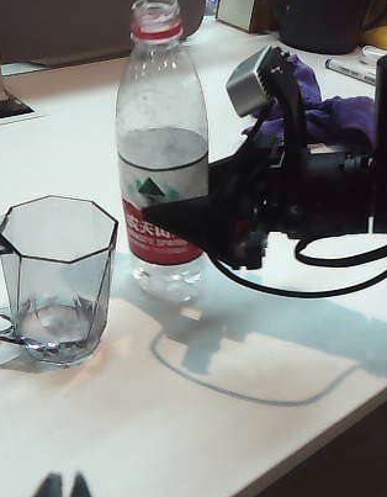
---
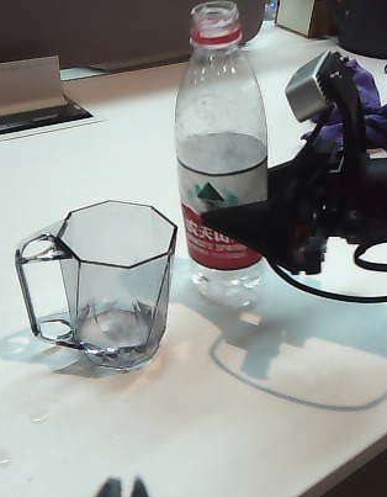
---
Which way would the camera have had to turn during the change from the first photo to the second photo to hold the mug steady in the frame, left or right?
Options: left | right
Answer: right
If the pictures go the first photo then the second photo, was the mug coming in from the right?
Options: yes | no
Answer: no
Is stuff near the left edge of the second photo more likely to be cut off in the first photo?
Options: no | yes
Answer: yes
